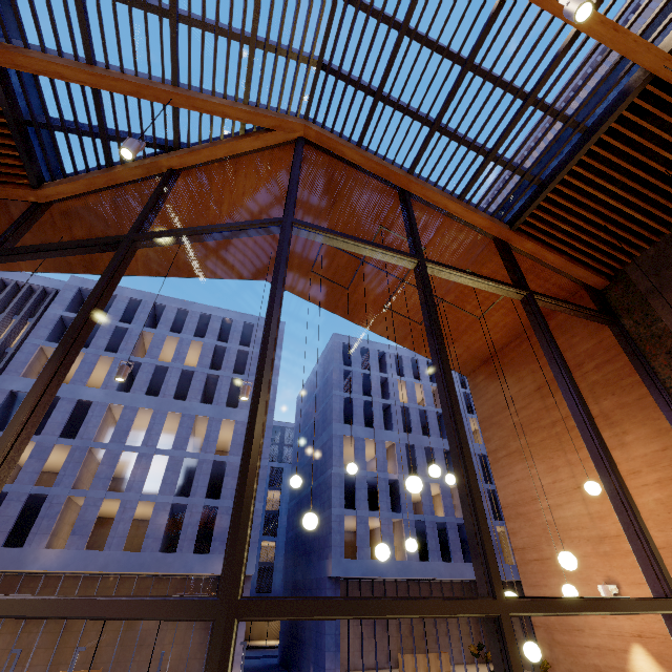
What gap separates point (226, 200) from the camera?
6895 millimetres

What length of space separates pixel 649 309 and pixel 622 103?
3.18 meters

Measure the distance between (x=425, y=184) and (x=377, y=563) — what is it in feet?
87.0

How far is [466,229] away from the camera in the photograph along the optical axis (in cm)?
662

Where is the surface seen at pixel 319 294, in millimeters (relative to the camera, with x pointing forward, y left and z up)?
(8938, 433, 1103)

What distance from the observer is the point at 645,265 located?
227 inches

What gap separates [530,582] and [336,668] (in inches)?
863

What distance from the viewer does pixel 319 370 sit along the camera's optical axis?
3816 centimetres

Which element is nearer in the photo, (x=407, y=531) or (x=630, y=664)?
(x=630, y=664)

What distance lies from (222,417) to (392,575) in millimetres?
17134

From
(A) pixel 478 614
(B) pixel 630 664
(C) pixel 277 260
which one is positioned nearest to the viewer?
(A) pixel 478 614

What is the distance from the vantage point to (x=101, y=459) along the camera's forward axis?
24656 millimetres

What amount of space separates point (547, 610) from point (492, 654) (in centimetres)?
56

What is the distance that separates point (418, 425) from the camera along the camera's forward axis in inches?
1277

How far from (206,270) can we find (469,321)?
658 cm

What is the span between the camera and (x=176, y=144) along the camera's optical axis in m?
5.71

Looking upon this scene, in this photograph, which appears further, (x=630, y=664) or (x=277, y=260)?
(x=630, y=664)

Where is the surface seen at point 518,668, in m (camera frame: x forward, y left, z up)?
(2.33, -1.27, -2.31)

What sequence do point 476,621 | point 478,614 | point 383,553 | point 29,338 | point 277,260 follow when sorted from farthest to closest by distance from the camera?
1. point 476,621
2. point 29,338
3. point 383,553
4. point 277,260
5. point 478,614

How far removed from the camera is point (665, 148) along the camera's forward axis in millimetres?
4949

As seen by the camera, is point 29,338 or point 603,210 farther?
point 29,338

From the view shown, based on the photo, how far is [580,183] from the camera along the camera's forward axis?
5.38 metres

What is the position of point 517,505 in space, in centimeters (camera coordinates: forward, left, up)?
(718, -387, -363)
